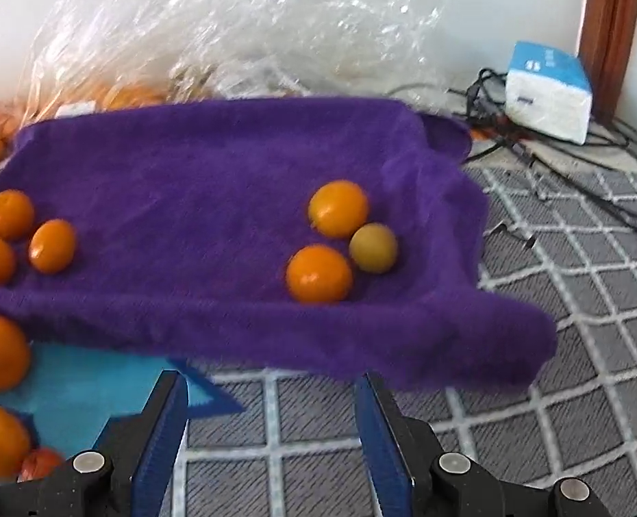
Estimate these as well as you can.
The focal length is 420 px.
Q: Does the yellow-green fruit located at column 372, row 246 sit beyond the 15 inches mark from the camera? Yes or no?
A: no
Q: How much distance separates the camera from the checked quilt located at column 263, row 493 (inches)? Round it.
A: about 6 inches
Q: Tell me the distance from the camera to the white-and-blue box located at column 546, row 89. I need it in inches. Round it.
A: about 13 inches
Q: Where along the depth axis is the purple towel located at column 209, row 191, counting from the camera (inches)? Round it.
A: about 11 inches
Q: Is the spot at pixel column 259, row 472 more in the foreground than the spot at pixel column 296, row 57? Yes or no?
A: yes
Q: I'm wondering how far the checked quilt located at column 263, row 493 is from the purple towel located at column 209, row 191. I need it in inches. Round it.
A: about 8 inches
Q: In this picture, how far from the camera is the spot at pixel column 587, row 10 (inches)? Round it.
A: about 16 inches
